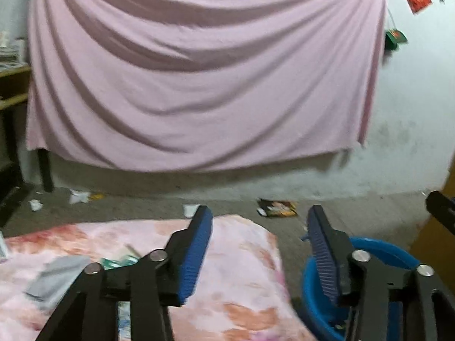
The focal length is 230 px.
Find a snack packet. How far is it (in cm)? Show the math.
Pixel: (278, 208)
Endpoints: (257, 207), (296, 210)
Span in pixels = √((296 − 257)² + (210 − 207)²) = 39 px
Physical span ≈ 22.0 cm
Distance = focal length × physical span ÷ span in pixels = 230 × 22.0 ÷ 39 = 129.7 cm
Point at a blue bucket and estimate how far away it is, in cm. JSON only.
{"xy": [313, 279], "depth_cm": 32.5}
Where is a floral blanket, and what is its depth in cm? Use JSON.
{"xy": [241, 309], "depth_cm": 21.0}
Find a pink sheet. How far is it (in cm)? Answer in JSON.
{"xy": [200, 64], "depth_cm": 90.6}
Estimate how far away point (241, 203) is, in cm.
124.9
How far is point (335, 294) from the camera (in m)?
0.063
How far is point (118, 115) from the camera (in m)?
0.838
